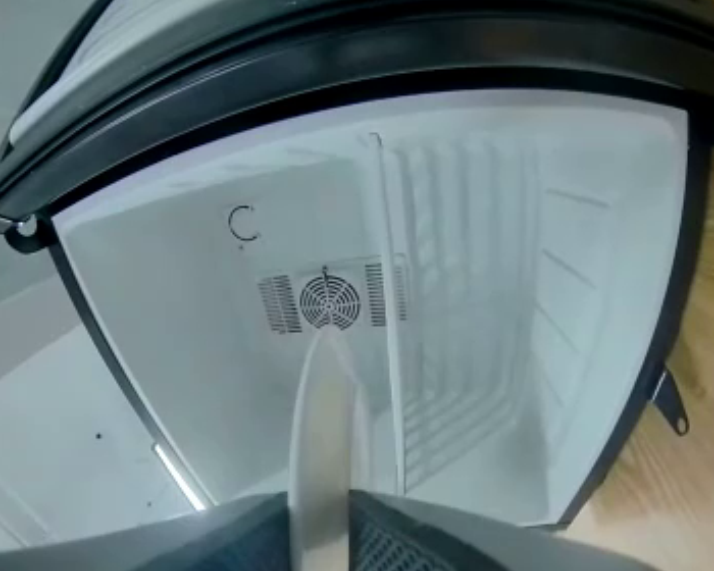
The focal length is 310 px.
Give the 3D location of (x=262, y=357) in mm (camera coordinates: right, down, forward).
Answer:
(-145, 109, 445)

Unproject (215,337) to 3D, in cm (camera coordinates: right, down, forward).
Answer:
(-17.5, 6.1, 35.3)

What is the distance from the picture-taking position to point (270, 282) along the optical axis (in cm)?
40.2

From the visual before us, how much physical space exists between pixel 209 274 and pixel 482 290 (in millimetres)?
336

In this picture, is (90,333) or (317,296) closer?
(90,333)

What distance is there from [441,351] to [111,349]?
38.7 cm

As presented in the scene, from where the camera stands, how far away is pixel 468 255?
1.180 ft

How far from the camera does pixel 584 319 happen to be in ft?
0.79

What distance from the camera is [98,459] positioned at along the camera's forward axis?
5.951 ft

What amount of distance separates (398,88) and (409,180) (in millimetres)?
211

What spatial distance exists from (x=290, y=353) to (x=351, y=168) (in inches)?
10.59

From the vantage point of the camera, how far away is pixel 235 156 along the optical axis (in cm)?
15.4

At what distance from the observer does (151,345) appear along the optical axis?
0.825 ft

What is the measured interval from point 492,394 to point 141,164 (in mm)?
475

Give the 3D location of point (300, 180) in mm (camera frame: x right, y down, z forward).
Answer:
(-62, -121, 349)

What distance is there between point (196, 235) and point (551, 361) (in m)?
0.42

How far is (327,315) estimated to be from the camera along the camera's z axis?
40.2cm

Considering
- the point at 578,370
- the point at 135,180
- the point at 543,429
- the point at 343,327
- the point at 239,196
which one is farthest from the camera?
the point at 343,327

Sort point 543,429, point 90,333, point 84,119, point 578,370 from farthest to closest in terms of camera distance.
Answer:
point 543,429, point 578,370, point 90,333, point 84,119

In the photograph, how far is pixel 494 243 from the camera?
13.74 inches

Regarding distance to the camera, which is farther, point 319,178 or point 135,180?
point 319,178

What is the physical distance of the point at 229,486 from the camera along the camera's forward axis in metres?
0.31

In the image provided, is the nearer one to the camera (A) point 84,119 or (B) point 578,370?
(A) point 84,119
